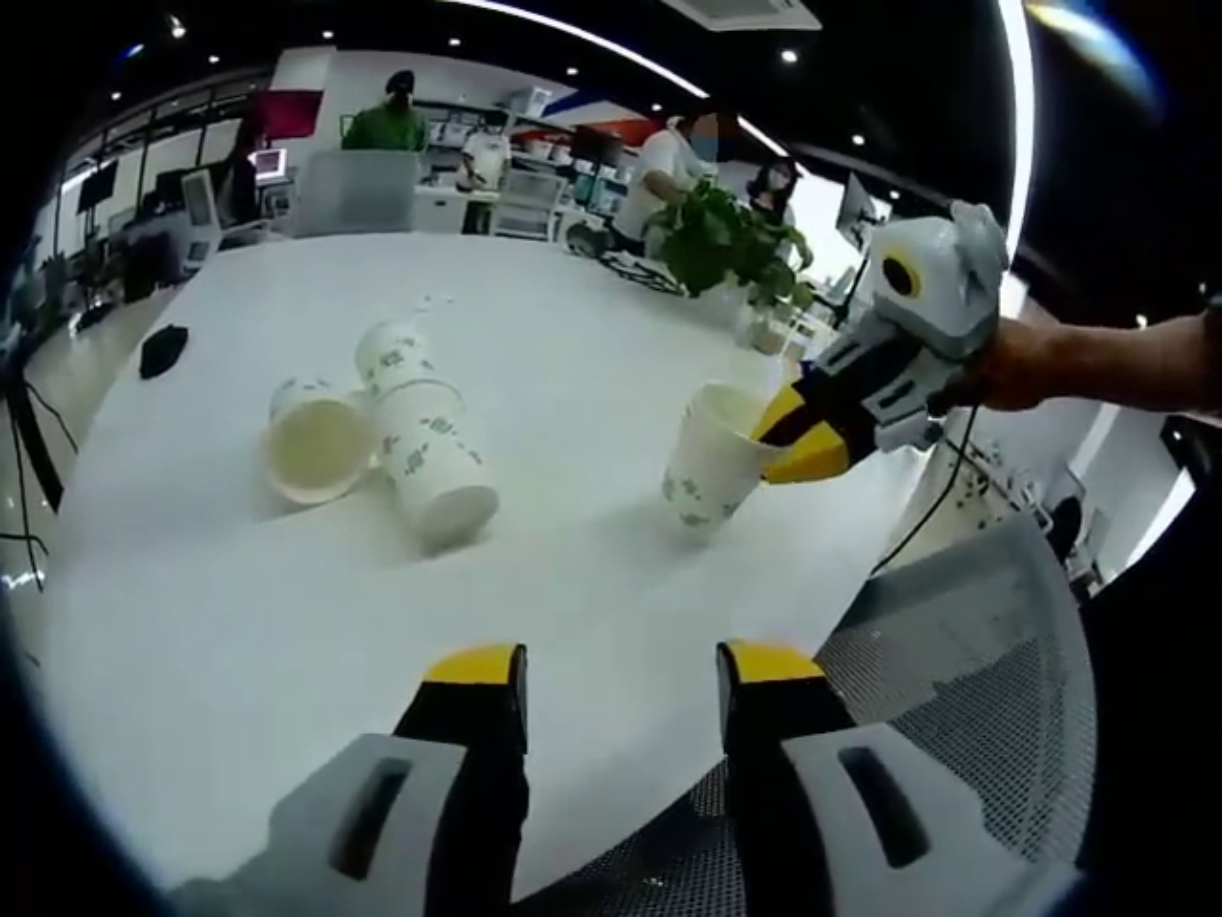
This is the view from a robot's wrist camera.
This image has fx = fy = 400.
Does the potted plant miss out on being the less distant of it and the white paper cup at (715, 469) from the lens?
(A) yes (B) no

A

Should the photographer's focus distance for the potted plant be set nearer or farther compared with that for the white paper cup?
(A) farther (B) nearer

A

